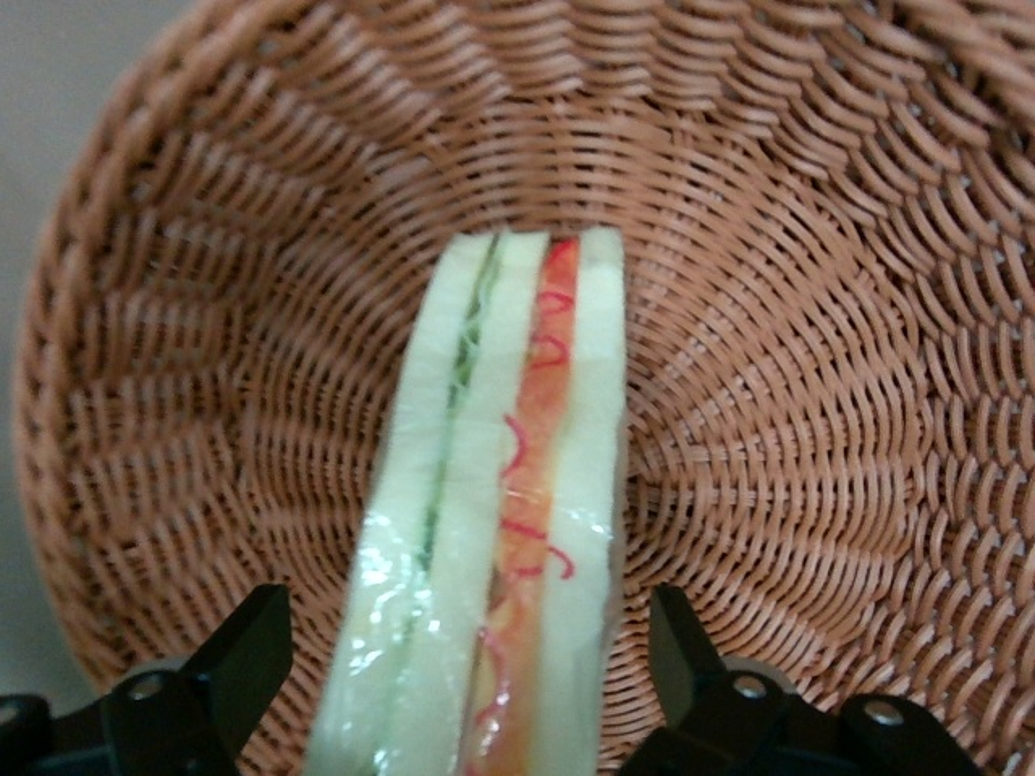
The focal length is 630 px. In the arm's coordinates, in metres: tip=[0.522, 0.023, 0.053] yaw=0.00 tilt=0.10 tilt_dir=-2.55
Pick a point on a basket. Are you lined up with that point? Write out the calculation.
Basket: pixel (811, 168)
Going straight down, the gripper lands at: (475, 597)
Error right in the image ≈ 0.088 m
Error up in the image ≈ 0.108 m
Image right, in the arm's axes = (cos(yaw), sin(yaw)) = (cos(0.00), sin(0.00)) = (1.000, 0.000)
Image up, in the arm's axes = (-sin(yaw), cos(yaw)) = (0.000, 1.000)
Move = error right * image right + error up * image up = 0.088 * (1.000, 0.000) + 0.108 * (0.000, 1.000) = (0.088, 0.108) m
New position = tip + move = (0.522, 0.023) + (0.088, 0.108) = (0.610, 0.131) m
Length of the move = sqrt(0.088^2 + 0.108^2) = 0.139 m
Lined up (within 0.02 m)? 0.139 >= 0.02, so no
